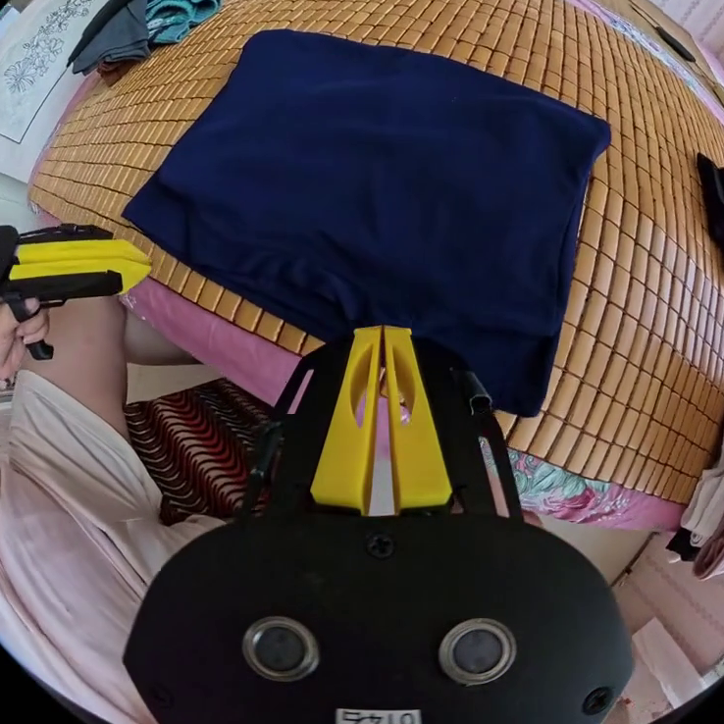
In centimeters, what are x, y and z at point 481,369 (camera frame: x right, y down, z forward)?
(9.2, 0.7, 20.0)

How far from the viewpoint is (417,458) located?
69 millimetres

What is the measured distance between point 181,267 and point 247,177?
0.114 meters

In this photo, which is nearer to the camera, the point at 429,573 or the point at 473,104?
the point at 429,573

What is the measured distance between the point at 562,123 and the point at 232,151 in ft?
1.124

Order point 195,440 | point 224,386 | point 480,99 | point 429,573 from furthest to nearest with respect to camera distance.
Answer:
point 224,386, point 195,440, point 480,99, point 429,573

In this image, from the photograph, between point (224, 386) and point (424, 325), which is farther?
point (224, 386)

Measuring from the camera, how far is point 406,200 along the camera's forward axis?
19.3cm

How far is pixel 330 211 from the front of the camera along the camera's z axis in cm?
20.3

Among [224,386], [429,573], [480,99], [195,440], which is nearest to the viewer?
[429,573]

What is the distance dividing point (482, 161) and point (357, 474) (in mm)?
251

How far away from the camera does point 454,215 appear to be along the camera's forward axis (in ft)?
0.616

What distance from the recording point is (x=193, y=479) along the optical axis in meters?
0.312

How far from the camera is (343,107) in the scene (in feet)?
0.644

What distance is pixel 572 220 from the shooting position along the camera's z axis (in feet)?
0.555

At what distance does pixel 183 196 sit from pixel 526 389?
0.379m

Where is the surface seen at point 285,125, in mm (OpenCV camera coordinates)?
(-82, -232, 204)

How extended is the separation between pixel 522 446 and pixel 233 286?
0.962 ft

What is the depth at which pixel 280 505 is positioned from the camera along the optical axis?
60 mm

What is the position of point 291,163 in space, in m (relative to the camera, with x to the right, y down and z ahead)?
(-0.068, -0.179, 0.205)

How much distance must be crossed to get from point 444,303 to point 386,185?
11.0cm

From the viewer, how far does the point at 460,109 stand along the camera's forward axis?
0.179m

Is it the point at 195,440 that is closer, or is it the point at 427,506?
the point at 427,506
